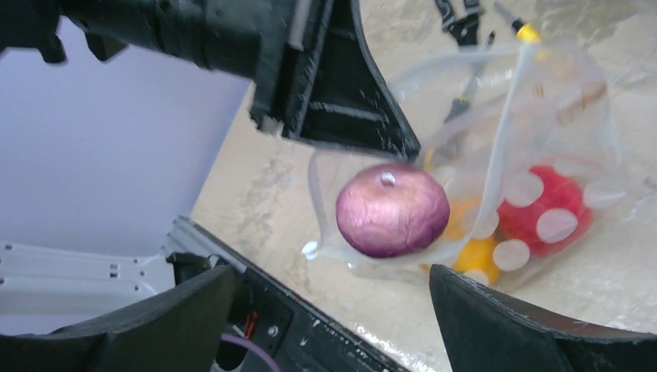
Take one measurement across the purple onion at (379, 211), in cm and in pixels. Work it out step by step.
Real size ≈ 7.2 cm
Edges: (337, 220), (446, 199)
Size in the image = √((446 - 337)² + (220 - 199)²) = 111 px
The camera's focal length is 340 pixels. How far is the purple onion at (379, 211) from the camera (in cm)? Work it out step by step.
Distance = focal length × real size / size in the image = 340 × 7.2 / 111 = 22.1 cm
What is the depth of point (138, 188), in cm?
64.5
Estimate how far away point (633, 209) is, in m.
0.293
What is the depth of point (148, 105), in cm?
61.7
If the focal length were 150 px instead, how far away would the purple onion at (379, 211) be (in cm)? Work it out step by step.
Distance = focal length × real size / size in the image = 150 × 7.2 / 111 = 9.7 cm
